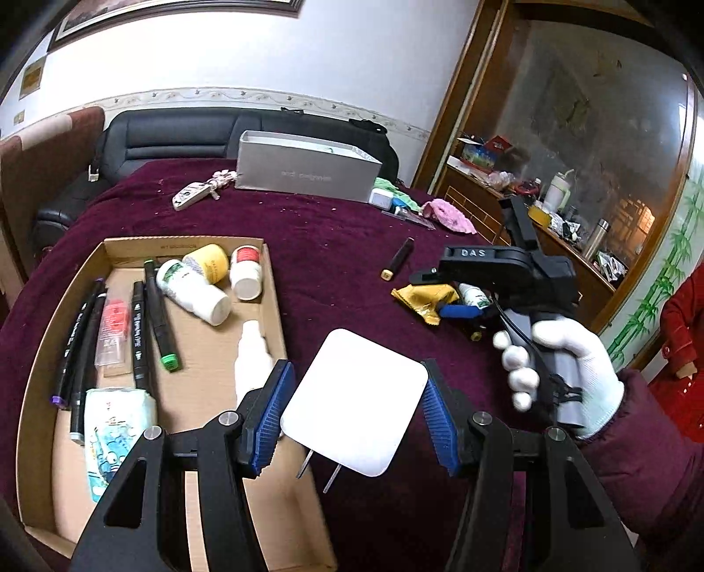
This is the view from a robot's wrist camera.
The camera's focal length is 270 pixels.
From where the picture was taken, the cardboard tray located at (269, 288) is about 235 mm away.
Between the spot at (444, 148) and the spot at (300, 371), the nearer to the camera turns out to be the spot at (300, 371).
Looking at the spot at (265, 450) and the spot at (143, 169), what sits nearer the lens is the spot at (265, 450).
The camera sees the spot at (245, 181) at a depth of 452 mm.
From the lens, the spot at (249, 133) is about 529 mm away.
